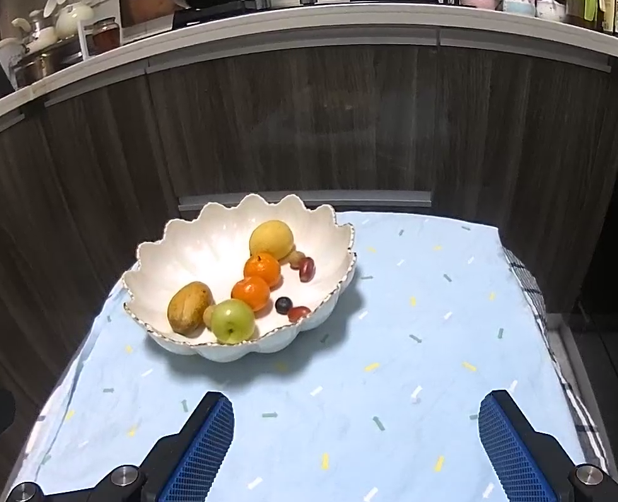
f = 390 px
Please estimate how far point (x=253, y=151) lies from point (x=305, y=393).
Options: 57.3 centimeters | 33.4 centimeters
57.3 centimeters

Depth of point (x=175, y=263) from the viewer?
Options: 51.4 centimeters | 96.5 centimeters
51.4 centimeters

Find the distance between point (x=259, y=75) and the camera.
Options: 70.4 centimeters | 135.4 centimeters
70.4 centimeters

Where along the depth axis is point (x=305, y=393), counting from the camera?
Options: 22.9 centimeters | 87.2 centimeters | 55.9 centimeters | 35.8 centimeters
35.8 centimeters

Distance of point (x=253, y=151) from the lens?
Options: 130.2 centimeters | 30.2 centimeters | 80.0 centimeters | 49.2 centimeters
80.0 centimeters

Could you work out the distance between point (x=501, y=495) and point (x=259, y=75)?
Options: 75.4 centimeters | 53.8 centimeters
75.4 centimeters

